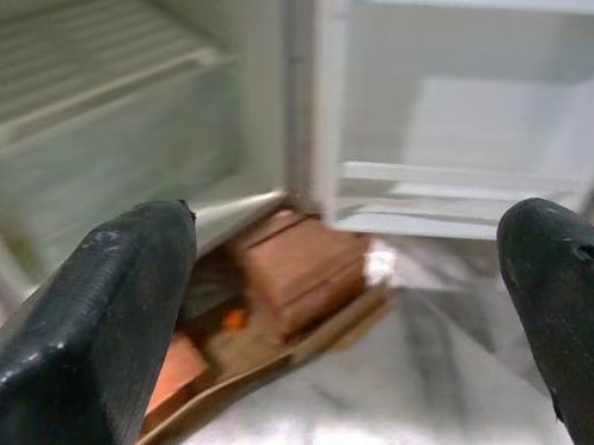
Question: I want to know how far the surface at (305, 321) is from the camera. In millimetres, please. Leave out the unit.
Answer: 877

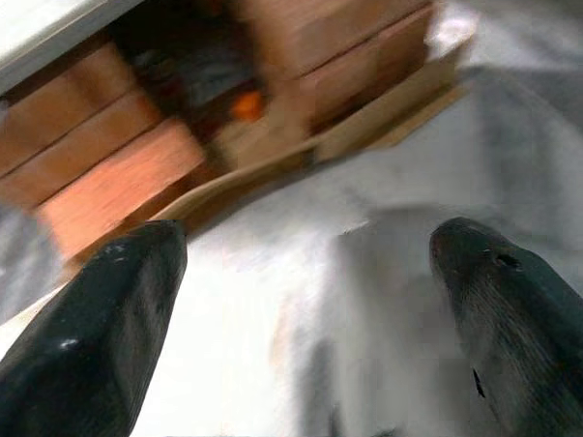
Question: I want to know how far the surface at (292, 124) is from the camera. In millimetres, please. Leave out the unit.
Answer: 552

